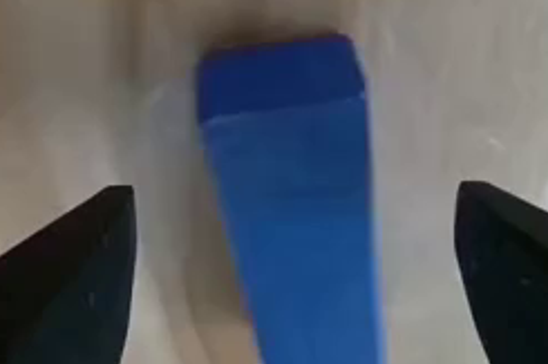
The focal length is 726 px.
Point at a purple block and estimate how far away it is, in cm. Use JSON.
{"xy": [287, 204], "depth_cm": 11.5}
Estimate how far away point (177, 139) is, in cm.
12.6
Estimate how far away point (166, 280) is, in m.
0.152
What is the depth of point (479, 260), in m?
0.096
